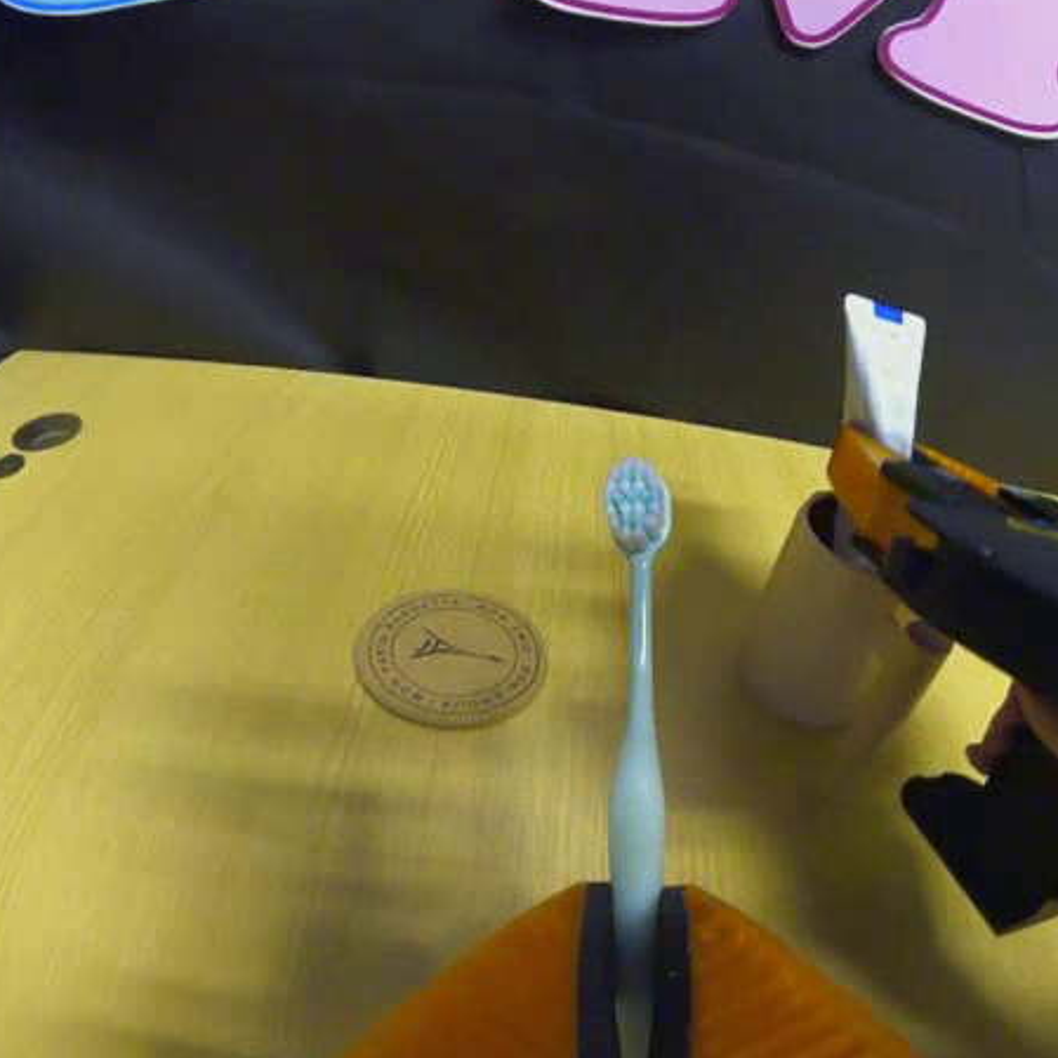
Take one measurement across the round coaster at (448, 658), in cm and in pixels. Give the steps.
Real span ≈ 9.0 cm
Edge pixels: (354, 659), (545, 659)
Span in the image = 545 − 354 = 191 px
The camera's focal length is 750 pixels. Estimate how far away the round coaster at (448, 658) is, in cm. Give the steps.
Depth = focal length × real span / span in the image = 750 × 9.0 / 191 = 35.3 cm
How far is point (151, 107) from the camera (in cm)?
31.1
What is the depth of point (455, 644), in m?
0.35
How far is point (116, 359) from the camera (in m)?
0.47
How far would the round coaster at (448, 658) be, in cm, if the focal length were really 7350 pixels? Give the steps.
Depth = focal length × real span / span in the image = 7350 × 9.0 / 191 = 346.3 cm
